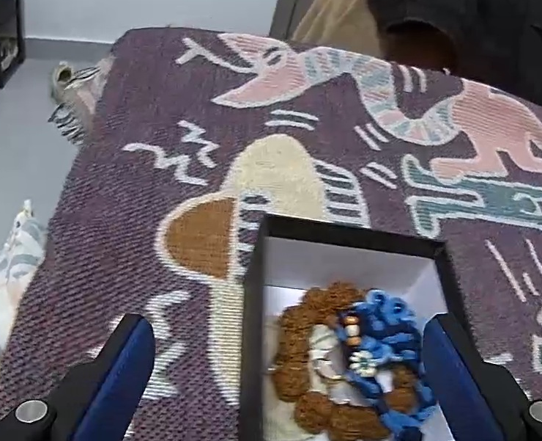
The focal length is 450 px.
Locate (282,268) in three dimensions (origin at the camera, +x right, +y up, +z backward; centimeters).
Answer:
(0.6, -2.6, -24.5)

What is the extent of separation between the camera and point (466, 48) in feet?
2.060

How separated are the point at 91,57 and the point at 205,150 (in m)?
1.603

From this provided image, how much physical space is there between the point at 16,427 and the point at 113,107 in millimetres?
303

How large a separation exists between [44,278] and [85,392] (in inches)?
5.97

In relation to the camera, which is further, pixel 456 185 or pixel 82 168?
pixel 456 185

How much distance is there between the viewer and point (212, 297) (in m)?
0.250

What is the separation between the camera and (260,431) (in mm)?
148

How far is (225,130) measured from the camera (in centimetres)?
35.3

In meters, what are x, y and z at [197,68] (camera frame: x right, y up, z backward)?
(-0.068, 0.139, -0.395)

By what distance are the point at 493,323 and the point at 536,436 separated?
23.8 centimetres

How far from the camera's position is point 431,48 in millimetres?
615

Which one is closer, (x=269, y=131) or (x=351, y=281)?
(x=351, y=281)

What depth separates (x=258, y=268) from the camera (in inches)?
8.14

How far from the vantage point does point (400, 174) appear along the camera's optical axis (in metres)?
0.367

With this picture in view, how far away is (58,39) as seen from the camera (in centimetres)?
157.0

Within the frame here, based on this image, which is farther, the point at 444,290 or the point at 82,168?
the point at 82,168
